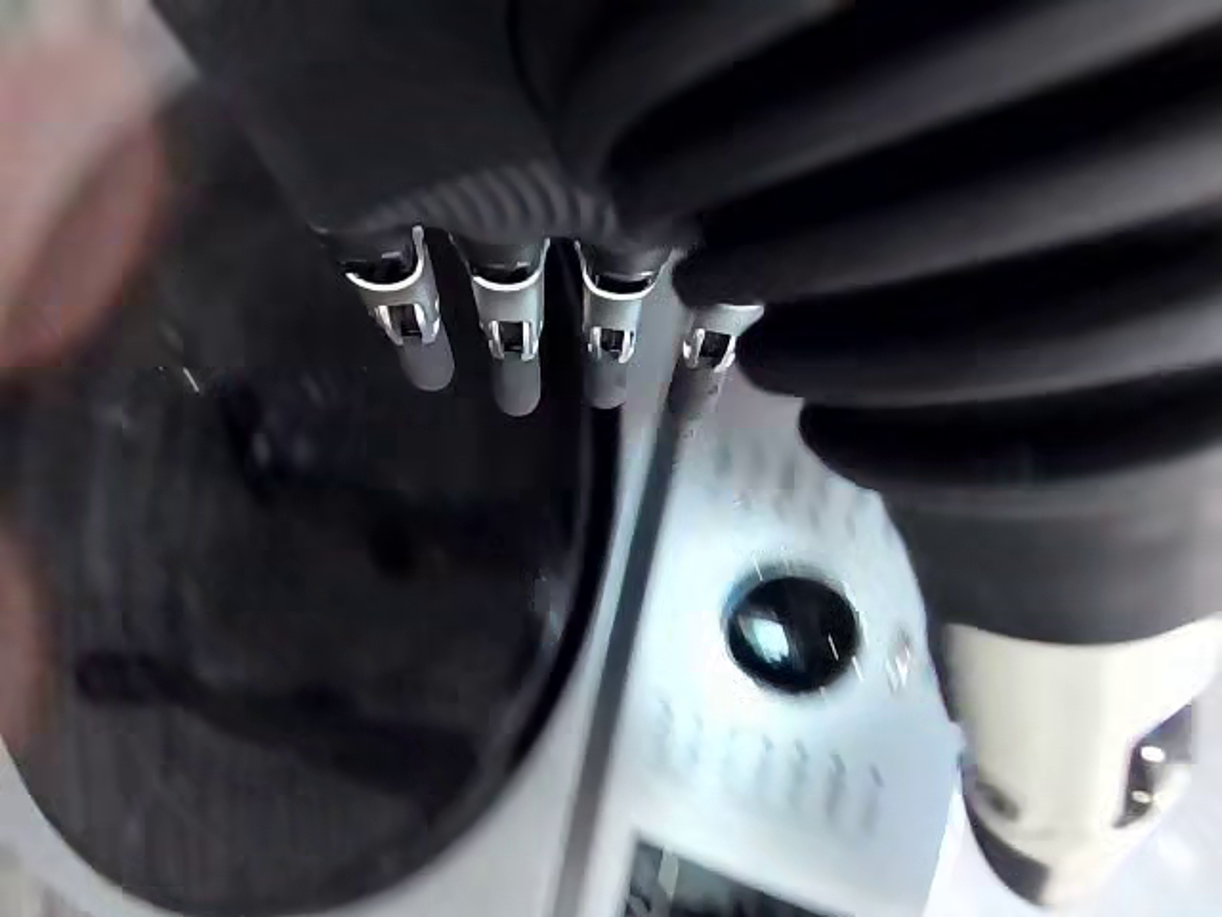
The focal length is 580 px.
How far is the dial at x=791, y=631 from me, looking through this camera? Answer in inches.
About 7.7 inches
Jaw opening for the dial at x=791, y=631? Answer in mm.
About 43 millimeters
